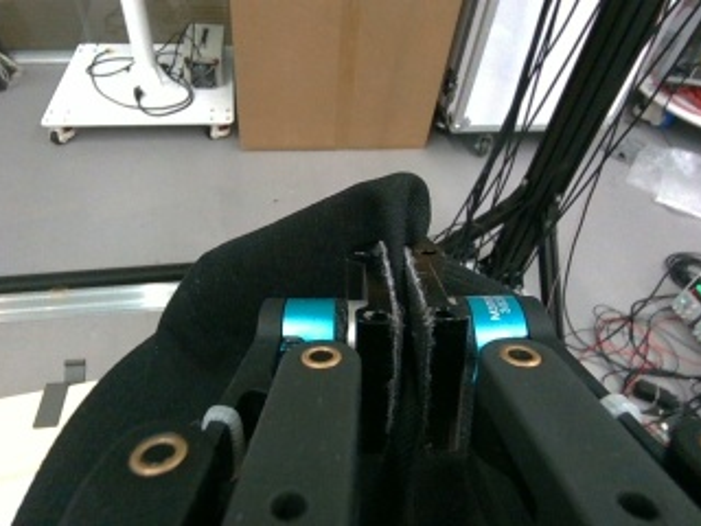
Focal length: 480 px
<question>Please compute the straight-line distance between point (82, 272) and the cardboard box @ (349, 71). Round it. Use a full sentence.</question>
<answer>The 3D distance between point (82, 272) and the cardboard box @ (349, 71) comes to 1.1 m.</answer>
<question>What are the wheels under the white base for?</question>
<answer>Rolling the stand around</answer>
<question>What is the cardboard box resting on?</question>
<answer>Floor</answer>
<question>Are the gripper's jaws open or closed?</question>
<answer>The jaws are closed on some black fabric.</answer>
